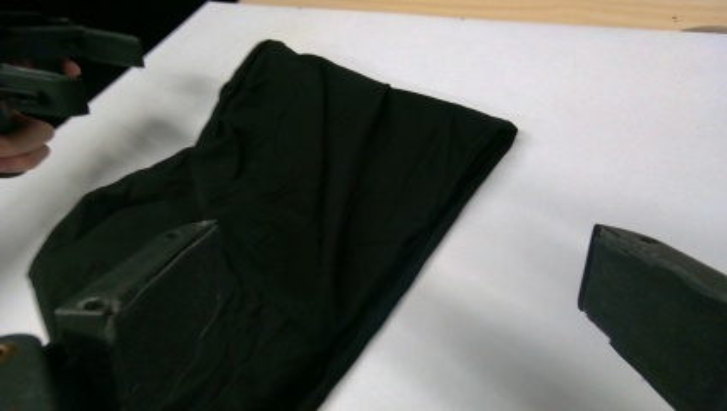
From where the picture was taken, pixel (271, 341) is about 164 mm away.
For pixel (566, 108) versus pixel (650, 218), closer to the camera is pixel (650, 218).
In this photo, of pixel (168, 220) and pixel (148, 307), the more distant one is pixel (168, 220).
The depth of pixel (474, 220) is 182 mm.
From where the picture was taken, pixel (76, 208) is about 224 mm away.
